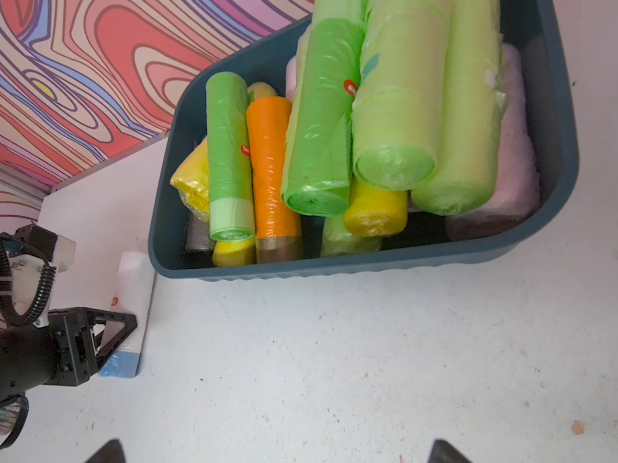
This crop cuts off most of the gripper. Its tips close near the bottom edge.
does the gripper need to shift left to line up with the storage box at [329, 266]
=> No.
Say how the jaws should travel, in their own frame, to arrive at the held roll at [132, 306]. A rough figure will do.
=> Move the gripper 19 cm left, 14 cm down and 30 cm forward.
